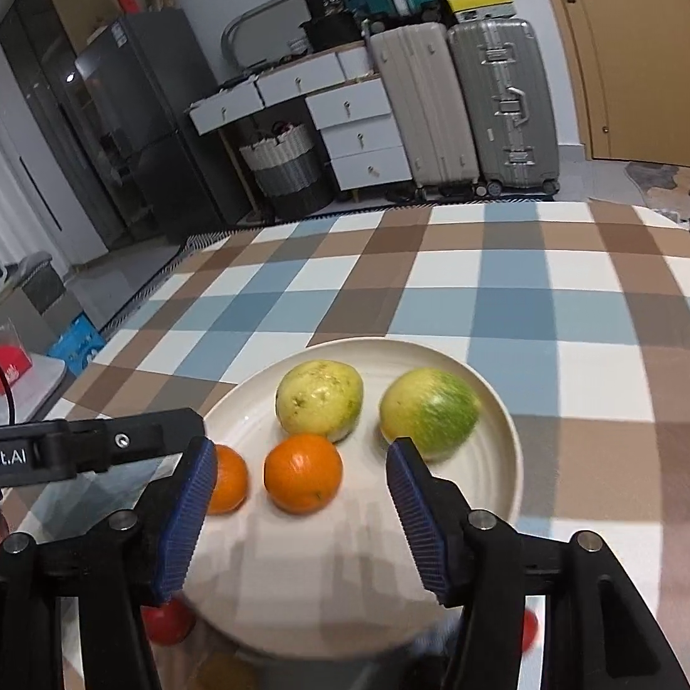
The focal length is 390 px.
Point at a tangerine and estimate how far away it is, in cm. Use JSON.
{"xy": [302, 471], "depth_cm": 18.4}
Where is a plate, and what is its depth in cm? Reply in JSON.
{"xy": [330, 585], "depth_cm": 16.6}
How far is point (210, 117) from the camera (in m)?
1.602
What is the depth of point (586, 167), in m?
1.357
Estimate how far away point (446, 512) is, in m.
0.081
